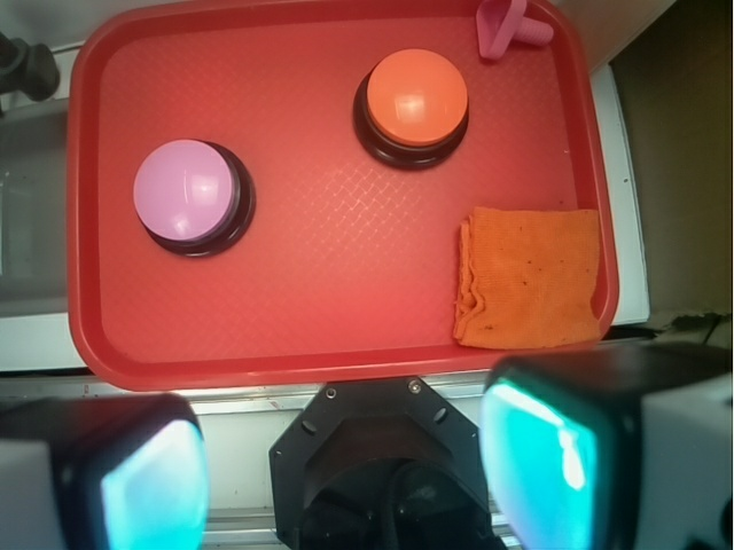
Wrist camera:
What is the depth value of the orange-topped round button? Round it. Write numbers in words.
Twenty-five centimetres.

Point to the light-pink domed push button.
(189,191)

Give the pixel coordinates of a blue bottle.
Not in the image.

